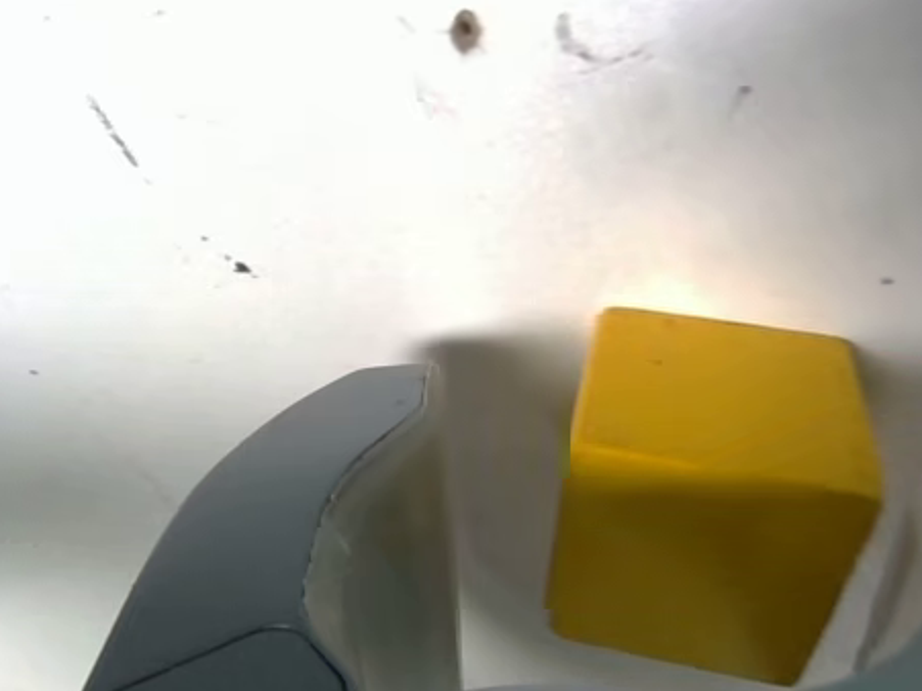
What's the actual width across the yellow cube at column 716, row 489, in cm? about 3.9 cm
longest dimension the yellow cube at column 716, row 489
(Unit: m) about 0.055 m
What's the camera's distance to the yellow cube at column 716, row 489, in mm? about 105 mm
